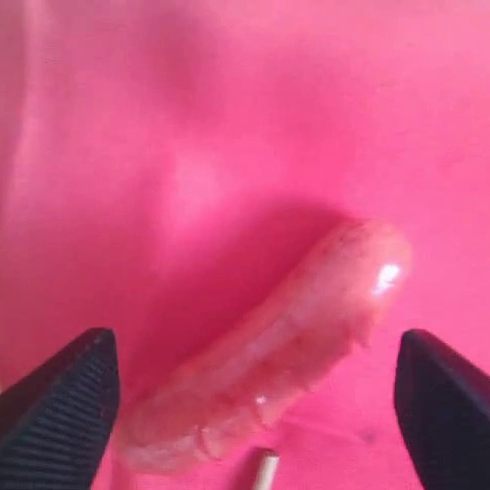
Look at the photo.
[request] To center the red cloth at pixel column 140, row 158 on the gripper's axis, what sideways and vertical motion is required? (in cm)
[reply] 4 centimeters left, 4 centimeters up
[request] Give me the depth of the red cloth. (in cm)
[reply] ~15 centimeters
